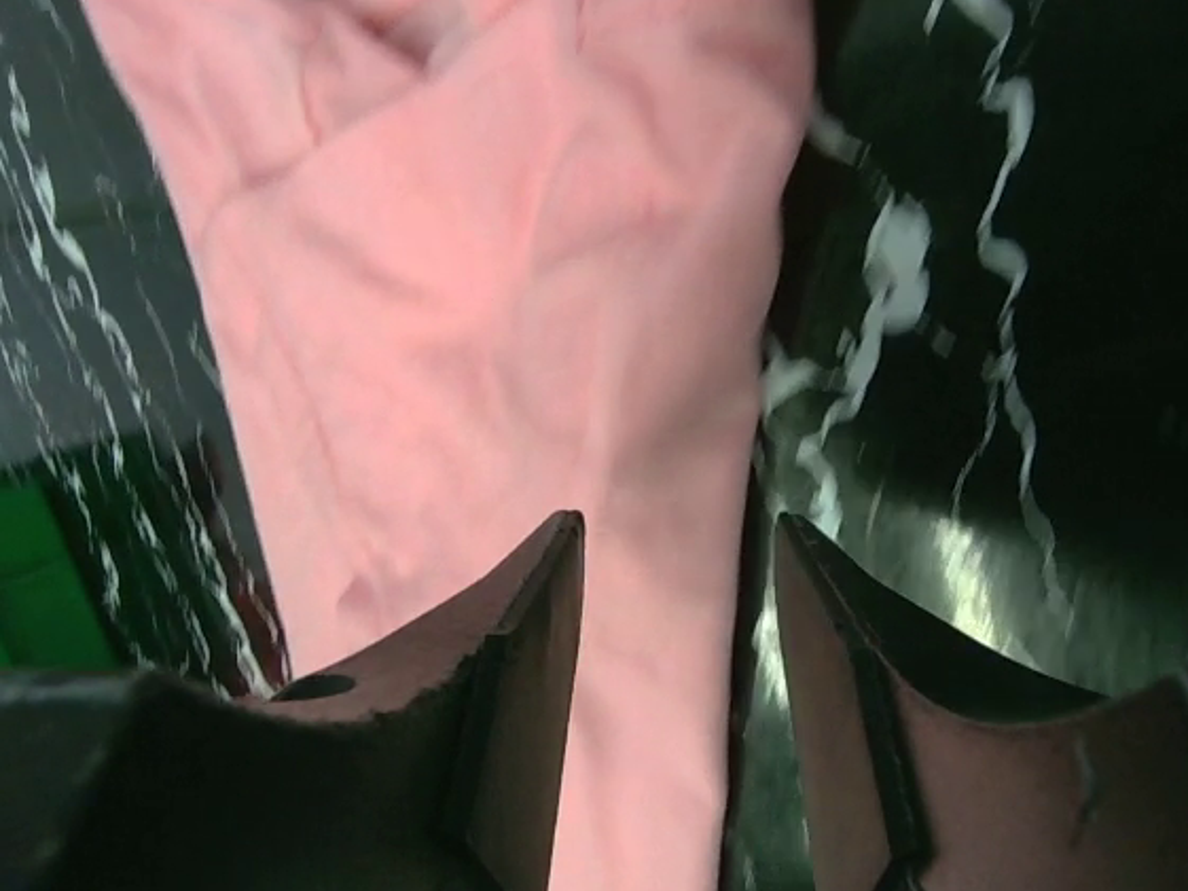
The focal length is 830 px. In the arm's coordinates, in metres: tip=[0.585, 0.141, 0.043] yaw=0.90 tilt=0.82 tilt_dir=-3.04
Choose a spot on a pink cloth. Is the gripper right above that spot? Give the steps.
Pink cloth: pixel (473, 147)
Spot straight below the gripper: (767, 481)
Error right in the picture ≈ -0.071 m
Error up in the picture ≈ 0.067 m
Picture right, in the arm's axes = (cos(yaw), sin(yaw)) = (cos(0.90), sin(0.90)) = (0.622, 0.783)
Picture up, in the arm's axes = (-sin(yaw), cos(yaw)) = (-0.783, 0.622)
Move = error right · picture right + error up · picture up = -0.071 · (0.622, 0.783) + 0.067 · (-0.783, 0.622) = (-0.097, -0.014) m
New position = tip + move = (0.585, 0.141) + (-0.097, -0.014) = (0.488, 0.127) m
Distance to move = √((-0.097)² + (-0.014)²) = 0.098 m
Lined up (within 0.02 m)? 0.098 ≥ 0.02, so no
